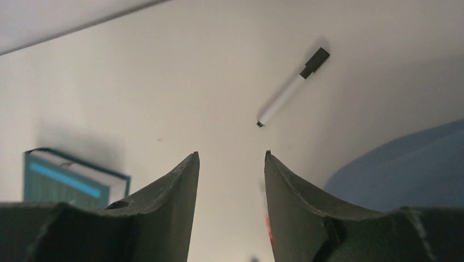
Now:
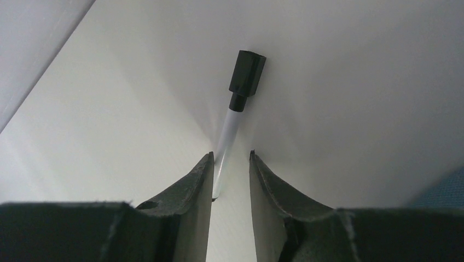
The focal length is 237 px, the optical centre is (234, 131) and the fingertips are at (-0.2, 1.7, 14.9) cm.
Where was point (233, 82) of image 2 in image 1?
[309, 61]
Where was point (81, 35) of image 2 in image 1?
out of view
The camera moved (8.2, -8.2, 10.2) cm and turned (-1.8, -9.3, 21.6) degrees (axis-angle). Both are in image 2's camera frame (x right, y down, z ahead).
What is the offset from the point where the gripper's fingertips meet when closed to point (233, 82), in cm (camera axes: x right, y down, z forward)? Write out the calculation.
Same point in image 1: (309, 61)
Lens distortion: small
With the camera's turn undone = (309, 61) rotated by (1.8, 9.3, -21.6) degrees = (318, 17)
Parallax in x = 318 - 233 = 85 px
Pixels from centre = 318 - 234 = 84 px
Depth = (focal length * move right - pixels from centre * move ahead) / parallax = (237 * 8.2 - 84 * 10.2) / 85 = (1943.4 - 856.8) / 85 = 1086.6 / 85 = 12.8 cm
Right of the camera = (x - centre x) * depth / focal length = (233 - 234) * 12.8 / 237 = -0.1 cm
Down from the camera = (y - centre y) * depth / focal length = (82 - 131) * 12.8 / 237 = -2.6 cm
Offset = (right, down, depth) - fingertips = (-0.1, -2.6, 12.8) - (-0.2, 1.7, 14.9) = (0.1, -4.3, -2.1) cm
Between the fingers? no
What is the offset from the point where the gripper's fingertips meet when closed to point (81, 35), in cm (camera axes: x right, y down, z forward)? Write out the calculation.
Same point in image 1: out of view, so can't triangulate
Estimated depth: about 17.9 cm
Right of the camera: about -11.7 cm
Down from the camera: about -7.3 cm
Offset = (right, down, depth) - fingertips = (-11.7, -7.3, 17.9) - (-0.2, 1.7, 14.9) = (-11.5, -9.0, 3.0) cm
Between the fingers? no
